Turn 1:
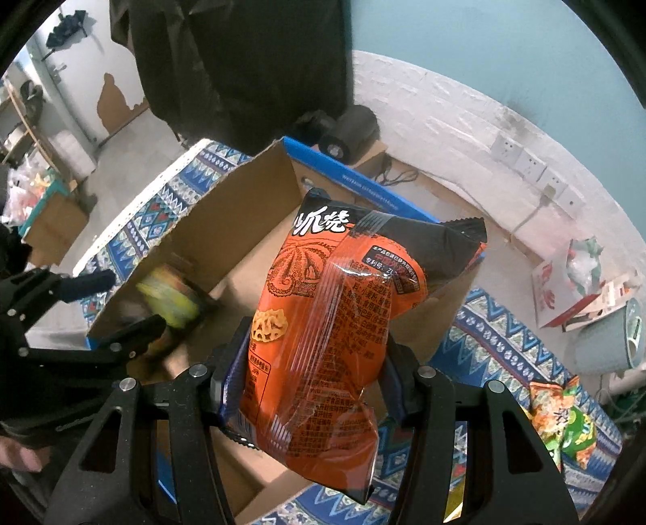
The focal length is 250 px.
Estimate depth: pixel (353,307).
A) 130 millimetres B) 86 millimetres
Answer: B) 86 millimetres
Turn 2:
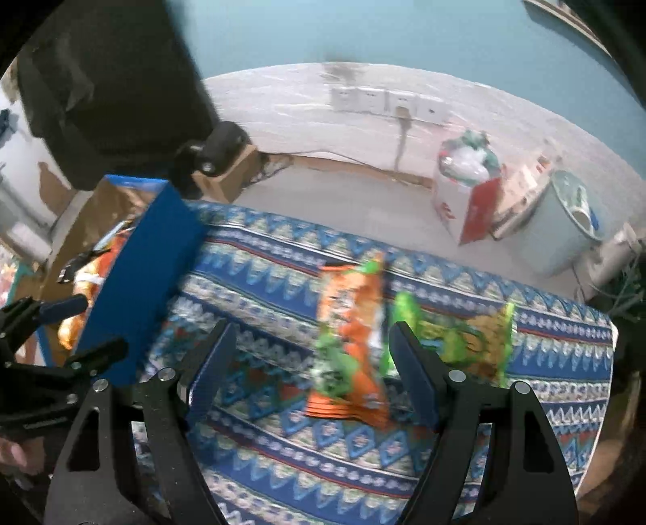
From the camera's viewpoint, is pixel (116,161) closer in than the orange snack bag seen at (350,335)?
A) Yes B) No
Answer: B) No
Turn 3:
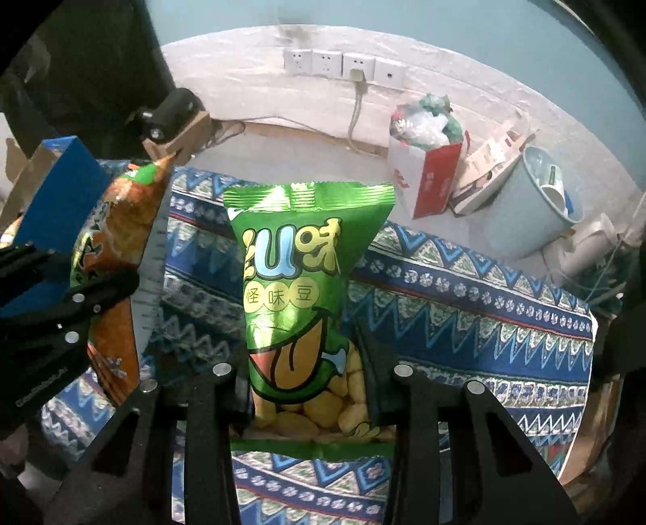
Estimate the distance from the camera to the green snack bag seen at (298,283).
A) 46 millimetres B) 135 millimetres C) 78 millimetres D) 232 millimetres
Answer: C) 78 millimetres
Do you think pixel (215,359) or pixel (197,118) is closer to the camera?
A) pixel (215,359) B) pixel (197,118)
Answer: A) pixel (215,359)
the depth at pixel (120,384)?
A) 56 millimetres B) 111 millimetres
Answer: B) 111 millimetres
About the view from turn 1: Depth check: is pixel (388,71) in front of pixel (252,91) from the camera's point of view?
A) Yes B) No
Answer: B) No
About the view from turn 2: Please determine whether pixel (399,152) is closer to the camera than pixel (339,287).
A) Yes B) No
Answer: B) No
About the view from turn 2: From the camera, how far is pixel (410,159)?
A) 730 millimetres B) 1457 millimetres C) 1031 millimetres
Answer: A) 730 millimetres
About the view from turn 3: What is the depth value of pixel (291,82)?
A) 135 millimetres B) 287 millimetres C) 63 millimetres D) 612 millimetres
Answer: D) 612 millimetres
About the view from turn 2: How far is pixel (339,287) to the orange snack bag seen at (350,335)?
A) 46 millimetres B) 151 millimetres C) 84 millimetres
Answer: A) 46 millimetres
